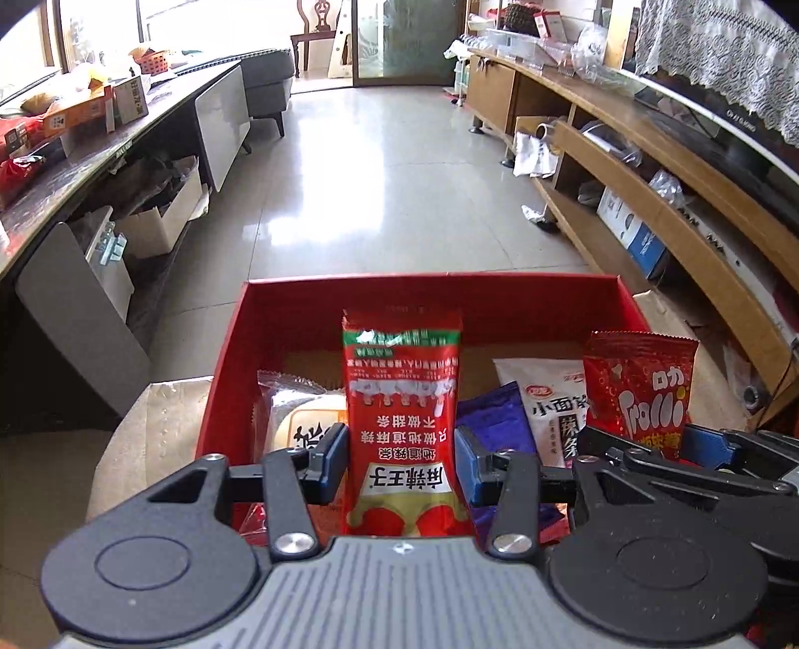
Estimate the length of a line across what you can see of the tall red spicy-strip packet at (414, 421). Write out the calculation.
Real span ≈ 4.2 cm
Edges: (347, 421), (454, 421)
Apparent span = 454 − 347 = 107 px
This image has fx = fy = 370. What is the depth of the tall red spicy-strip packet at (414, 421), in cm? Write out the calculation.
Depth = focal length × real span / apparent span = 370 × 4.2 / 107 = 14.5 cm
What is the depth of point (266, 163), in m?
1.143
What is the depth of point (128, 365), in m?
0.394
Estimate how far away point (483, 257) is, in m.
0.806
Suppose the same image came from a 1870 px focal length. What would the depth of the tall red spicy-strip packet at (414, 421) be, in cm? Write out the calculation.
Depth = focal length × real span / apparent span = 1870 × 4.2 / 107 = 73.4 cm
